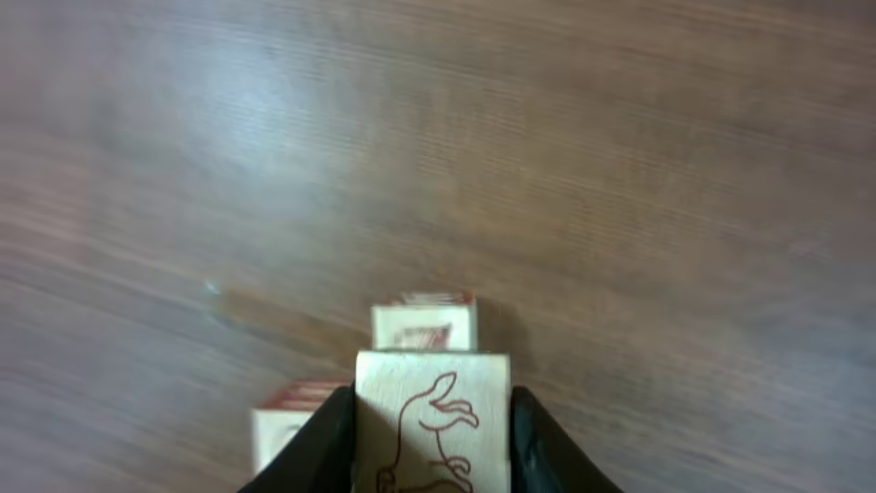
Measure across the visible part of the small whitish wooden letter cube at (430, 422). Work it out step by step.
Physical span: about 2.8 cm
Edges: (357, 422), (507, 422)
Span in the image = 507 - 357 = 150 px
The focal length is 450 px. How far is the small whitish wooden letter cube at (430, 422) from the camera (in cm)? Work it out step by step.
Distance = focal length * physical span / span in the image = 450 * 2.8 / 150 = 8.4 cm
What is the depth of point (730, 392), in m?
0.149
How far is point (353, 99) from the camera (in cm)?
16.6
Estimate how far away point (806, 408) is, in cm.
14.6
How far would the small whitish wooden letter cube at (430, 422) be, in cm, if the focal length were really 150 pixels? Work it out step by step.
Distance = focal length * physical span / span in the image = 150 * 2.8 / 150 = 2.8 cm
